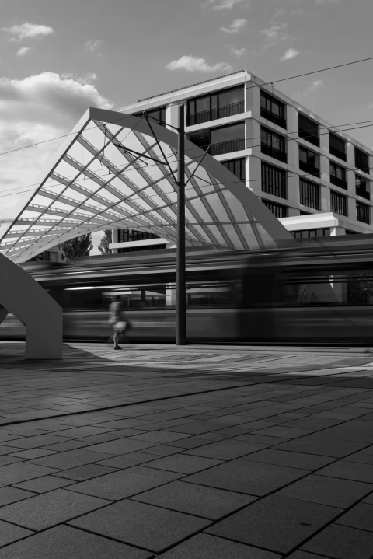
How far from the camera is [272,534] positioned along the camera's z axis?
9.38ft

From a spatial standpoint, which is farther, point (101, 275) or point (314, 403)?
point (101, 275)

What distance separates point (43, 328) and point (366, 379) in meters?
6.89

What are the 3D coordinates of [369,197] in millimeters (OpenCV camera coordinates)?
(18075, -8137, 59760)

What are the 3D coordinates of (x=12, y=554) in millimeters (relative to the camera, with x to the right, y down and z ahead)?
(-748, 1184, 2634)

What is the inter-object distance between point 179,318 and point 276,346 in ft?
9.77

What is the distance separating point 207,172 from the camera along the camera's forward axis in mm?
26961

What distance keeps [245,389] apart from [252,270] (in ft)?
32.9

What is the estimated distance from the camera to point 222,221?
103ft

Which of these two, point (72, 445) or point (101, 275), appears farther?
point (101, 275)

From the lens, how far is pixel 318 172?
5050cm

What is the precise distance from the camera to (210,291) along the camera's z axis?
19140mm

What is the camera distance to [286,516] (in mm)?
3104

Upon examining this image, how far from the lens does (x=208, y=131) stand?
46092 mm

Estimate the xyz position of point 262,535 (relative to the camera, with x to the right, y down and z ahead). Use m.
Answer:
(0.35, 1.20, 2.85)

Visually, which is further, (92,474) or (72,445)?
(72,445)

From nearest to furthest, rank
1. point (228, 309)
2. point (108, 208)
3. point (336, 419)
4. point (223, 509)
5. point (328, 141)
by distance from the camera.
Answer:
point (223, 509) → point (336, 419) → point (228, 309) → point (108, 208) → point (328, 141)

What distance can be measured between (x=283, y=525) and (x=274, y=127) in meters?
44.4

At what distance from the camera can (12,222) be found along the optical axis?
29.9 meters

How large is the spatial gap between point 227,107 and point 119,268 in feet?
89.0

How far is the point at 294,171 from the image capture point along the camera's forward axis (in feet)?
155

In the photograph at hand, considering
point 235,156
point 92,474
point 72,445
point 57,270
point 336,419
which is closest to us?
point 92,474

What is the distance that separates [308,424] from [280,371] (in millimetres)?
5065
